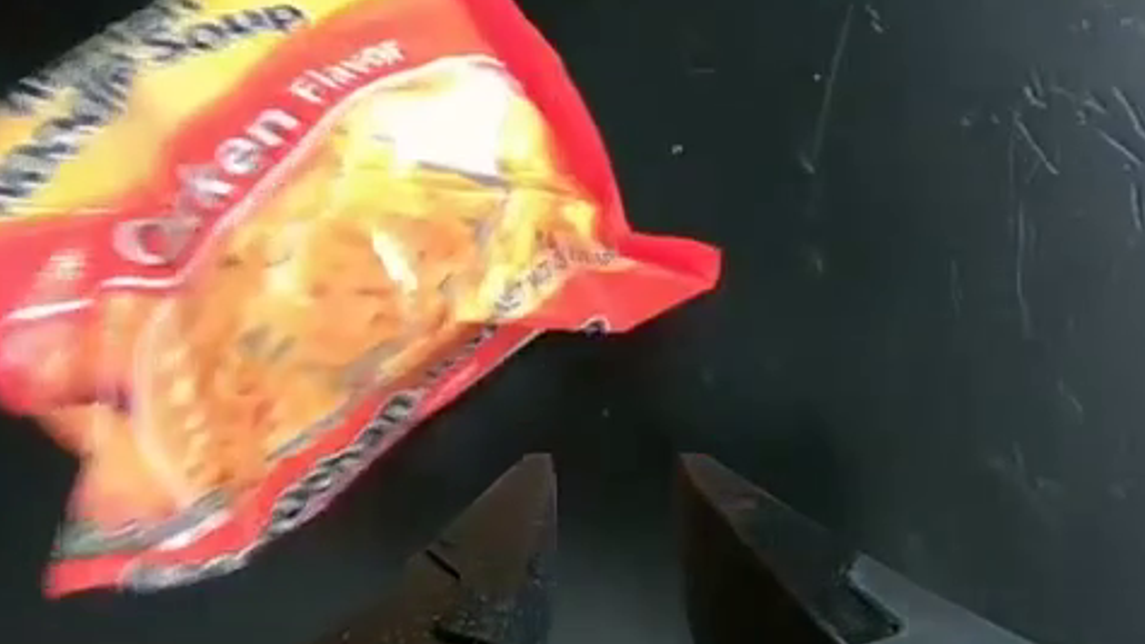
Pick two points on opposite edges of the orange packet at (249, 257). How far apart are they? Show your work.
Real span: about 11.2 cm
Edge pixels: (7, 410), (561, 62)
Span in the image = sqrt((561 - 7)^2 + (410 - 62)^2) = 654 px
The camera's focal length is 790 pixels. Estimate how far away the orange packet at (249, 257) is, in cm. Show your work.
Depth = focal length * real span / span in the image = 790 * 11.2 / 654 = 13.5 cm
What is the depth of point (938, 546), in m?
0.17
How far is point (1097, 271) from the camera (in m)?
0.17
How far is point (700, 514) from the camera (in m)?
0.09
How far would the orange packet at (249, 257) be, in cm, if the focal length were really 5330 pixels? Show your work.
Depth = focal length * real span / span in the image = 5330 * 11.2 / 654 = 91.3 cm
